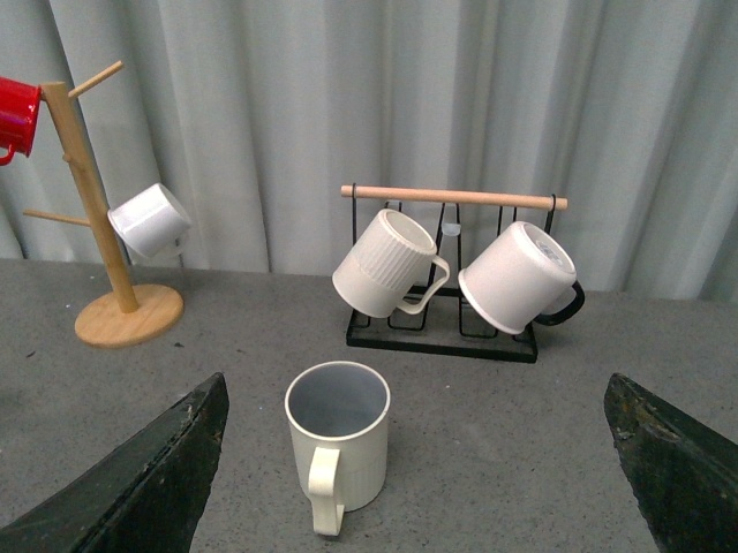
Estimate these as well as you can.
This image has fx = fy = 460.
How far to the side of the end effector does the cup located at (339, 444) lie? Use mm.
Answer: 30 left
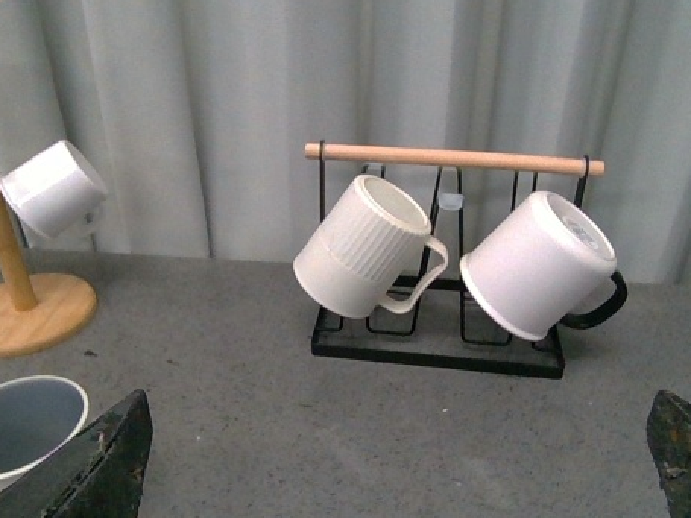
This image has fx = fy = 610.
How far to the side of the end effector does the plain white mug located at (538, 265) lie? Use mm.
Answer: 140 right
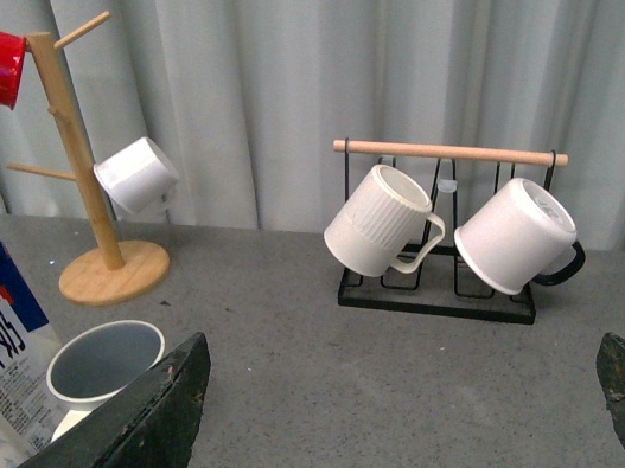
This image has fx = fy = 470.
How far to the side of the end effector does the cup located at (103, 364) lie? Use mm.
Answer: 215 left
